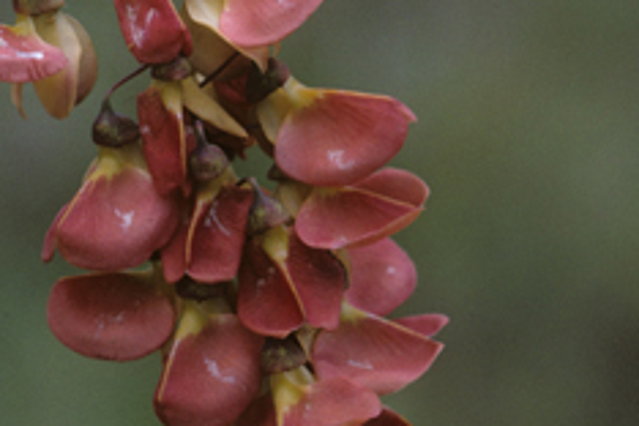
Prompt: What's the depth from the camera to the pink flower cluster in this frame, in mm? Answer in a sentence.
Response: The distance from the camera to the pink flower cluster is 239 mm.

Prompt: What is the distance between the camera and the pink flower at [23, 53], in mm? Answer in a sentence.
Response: Along the camera's viewing axis, the pink flower at [23, 53] is 242 mm out.

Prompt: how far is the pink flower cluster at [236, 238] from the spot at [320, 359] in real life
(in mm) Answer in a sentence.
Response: Taking depth into account, the spot at [320, 359] and the pink flower cluster at [236, 238] are 19 mm apart.

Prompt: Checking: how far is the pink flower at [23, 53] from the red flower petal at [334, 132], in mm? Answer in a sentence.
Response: The real-world distance between the pink flower at [23, 53] and the red flower petal at [334, 132] is approximately 37 mm.

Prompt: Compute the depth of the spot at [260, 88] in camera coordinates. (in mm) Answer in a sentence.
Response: From the viewpoint of this photo, the spot at [260, 88] is 249 mm away.

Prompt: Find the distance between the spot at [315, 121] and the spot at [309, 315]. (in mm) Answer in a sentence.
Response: The Euclidean distance from the spot at [315, 121] to the spot at [309, 315] measures 22 mm.

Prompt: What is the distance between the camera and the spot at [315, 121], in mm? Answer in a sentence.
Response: The spot at [315, 121] has a depth from the camera of 244 mm.

